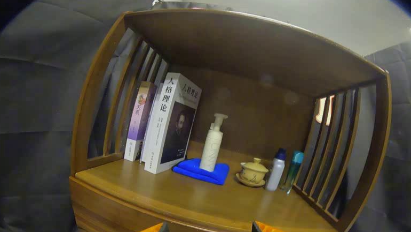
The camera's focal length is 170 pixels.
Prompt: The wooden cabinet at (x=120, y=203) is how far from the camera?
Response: ~21.7 cm

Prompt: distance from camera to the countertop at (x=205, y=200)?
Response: ~28.9 cm

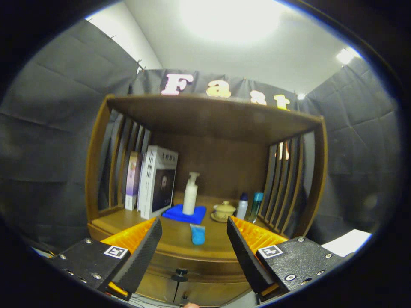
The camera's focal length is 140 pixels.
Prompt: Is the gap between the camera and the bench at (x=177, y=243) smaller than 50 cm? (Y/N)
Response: Y

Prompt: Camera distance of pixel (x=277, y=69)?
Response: ~156.8 cm

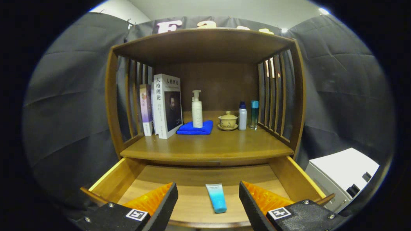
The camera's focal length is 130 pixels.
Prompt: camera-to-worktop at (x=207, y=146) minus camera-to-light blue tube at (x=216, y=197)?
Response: ~12.7 cm

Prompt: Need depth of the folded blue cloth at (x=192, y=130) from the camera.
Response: ~49.9 cm

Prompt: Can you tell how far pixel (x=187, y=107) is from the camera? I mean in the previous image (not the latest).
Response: ~30.5 cm

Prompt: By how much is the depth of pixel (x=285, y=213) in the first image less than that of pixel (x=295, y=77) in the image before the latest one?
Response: 126.7 cm

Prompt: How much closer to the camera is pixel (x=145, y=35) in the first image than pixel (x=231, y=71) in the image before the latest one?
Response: 125.6 cm

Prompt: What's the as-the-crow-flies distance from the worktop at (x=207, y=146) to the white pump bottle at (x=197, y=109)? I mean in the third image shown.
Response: ~21.0 cm

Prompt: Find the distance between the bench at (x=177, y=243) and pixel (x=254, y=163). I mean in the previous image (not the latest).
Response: ~46.6 cm

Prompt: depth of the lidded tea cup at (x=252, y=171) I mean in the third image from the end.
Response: ~41.7 cm

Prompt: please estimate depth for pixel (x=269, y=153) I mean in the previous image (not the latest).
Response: ~56.2 cm

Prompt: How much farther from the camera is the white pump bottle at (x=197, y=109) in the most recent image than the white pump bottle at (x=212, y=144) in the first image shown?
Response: 7.2 cm

